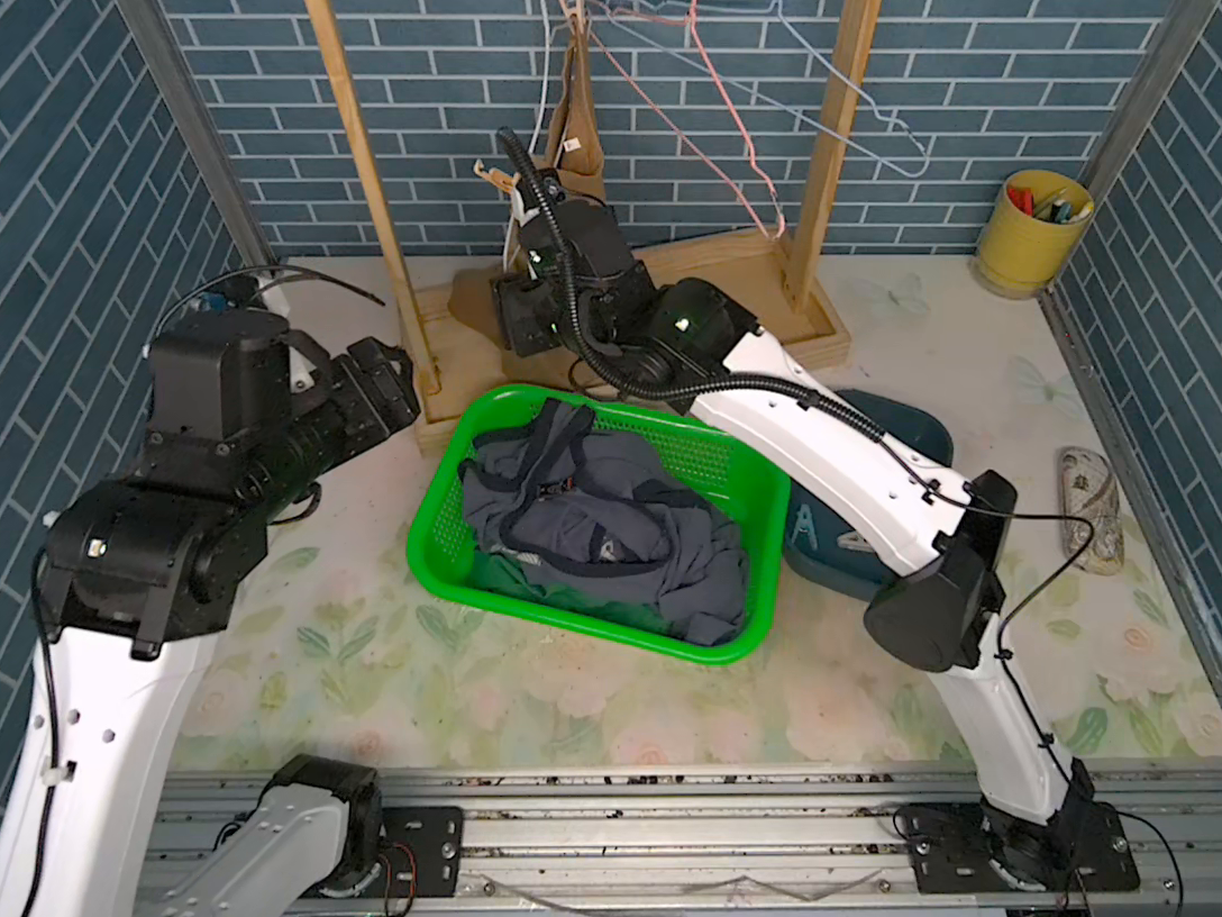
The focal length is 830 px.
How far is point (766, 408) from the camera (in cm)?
53.4
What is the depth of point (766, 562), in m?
0.84
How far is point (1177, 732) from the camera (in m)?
0.83
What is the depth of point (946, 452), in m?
0.96
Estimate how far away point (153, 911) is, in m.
0.48
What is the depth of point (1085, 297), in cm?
120.0
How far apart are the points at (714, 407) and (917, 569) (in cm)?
16.2
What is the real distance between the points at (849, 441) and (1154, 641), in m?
0.61
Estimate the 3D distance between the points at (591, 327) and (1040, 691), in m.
0.64
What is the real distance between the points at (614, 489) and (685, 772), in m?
0.28
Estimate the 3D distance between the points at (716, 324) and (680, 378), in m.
0.05
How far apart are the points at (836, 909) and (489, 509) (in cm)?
48.7
